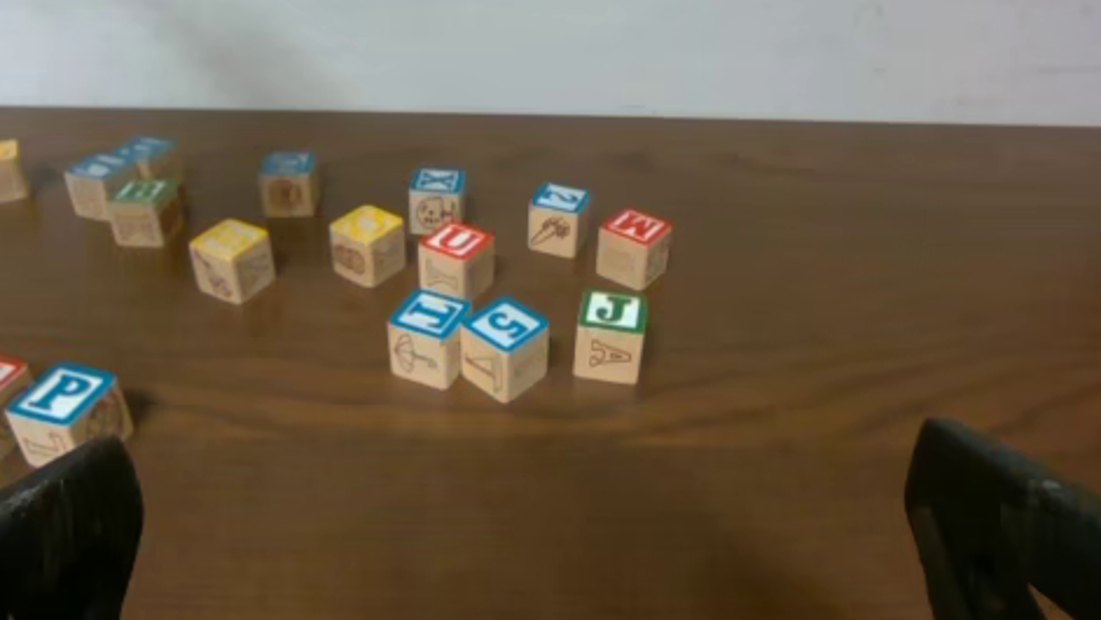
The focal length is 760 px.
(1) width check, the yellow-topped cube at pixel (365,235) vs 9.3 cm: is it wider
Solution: no
